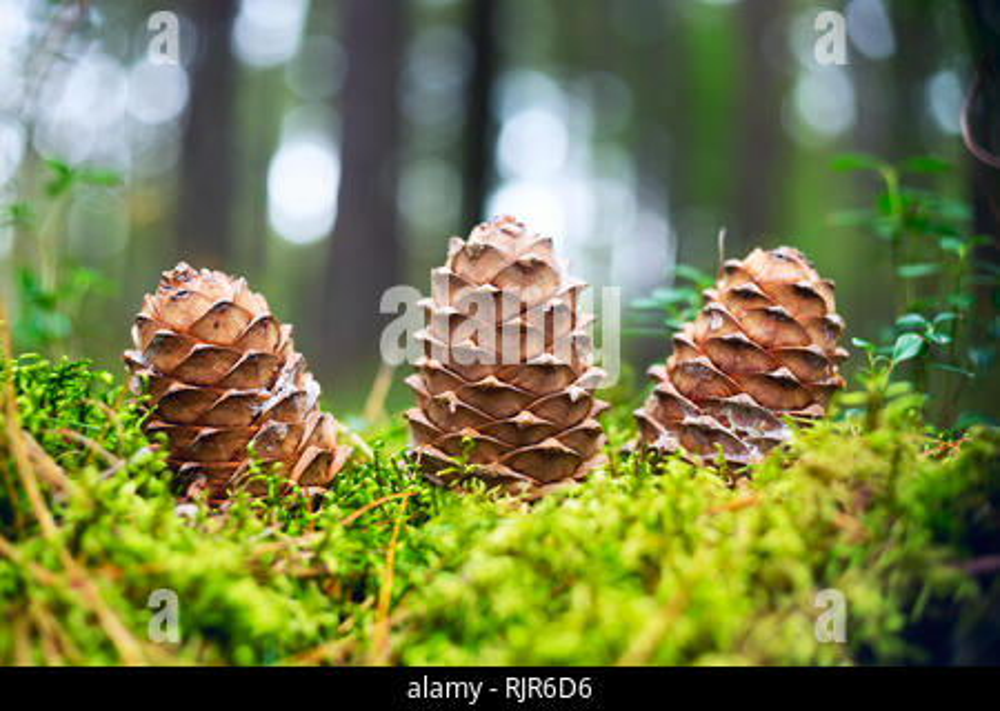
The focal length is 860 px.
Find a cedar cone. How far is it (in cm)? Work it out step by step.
Location: (507, 365)
Opposite edges: (494, 221), (518, 494)
Apparent size = sqrt((518 - 494)^2 + (494 - 221)^2) = 274 px
Physical size ≈ 8.2 cm
Distance from the camera = focal length * physical size / apparent size = 860 * 8.2 / 274 = 25.7 cm
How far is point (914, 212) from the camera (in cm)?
34.1
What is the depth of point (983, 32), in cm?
29.8
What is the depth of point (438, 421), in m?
0.26
